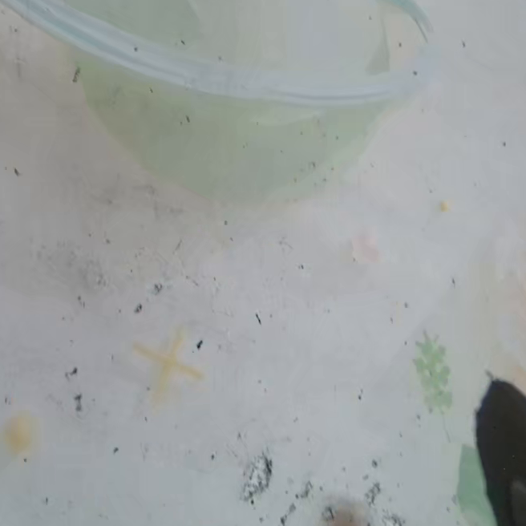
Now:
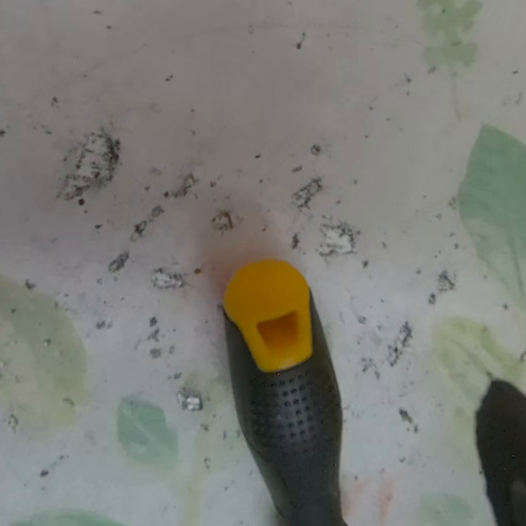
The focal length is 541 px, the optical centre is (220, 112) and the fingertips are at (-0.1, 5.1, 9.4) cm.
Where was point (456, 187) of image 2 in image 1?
[454, 488]
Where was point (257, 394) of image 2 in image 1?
out of view
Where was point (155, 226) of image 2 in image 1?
[292, 518]
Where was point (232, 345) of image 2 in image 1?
out of view
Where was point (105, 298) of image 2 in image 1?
out of view
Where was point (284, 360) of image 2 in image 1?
out of view
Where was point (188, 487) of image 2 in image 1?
out of view
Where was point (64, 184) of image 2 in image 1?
[243, 490]
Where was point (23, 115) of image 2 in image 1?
[223, 445]
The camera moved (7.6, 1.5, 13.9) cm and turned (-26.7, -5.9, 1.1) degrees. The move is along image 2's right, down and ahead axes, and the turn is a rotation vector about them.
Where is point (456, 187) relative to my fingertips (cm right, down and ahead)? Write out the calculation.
Same point in image 1: (454, 488)
Lens distortion: small, but non-square pixels can throw off triangulation
Depth ≈ 15.7 cm
Right of the camera ≈ 6.9 cm
Down from the camera ≈ 2.0 cm
Offset = (right, down, depth) − fingertips = (6.9, 2.0, 15.7) − (-0.1, 5.1, 9.4) = (7.0, -3.1, 6.3) cm
Between the fingers? no
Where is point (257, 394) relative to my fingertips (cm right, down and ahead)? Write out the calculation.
Same point in image 1: out of view, so can't triangulate
Depth ≈ 12.4 cm
Right of the camera ≈ 0.9 cm
Down from the camera ≈ 6.1 cm
Offset = (right, down, depth) − fingertips = (0.9, 6.1, 12.4) − (-0.1, 5.1, 9.4) = (1.0, 1.0, 3.0) cm
Between the fingers? no
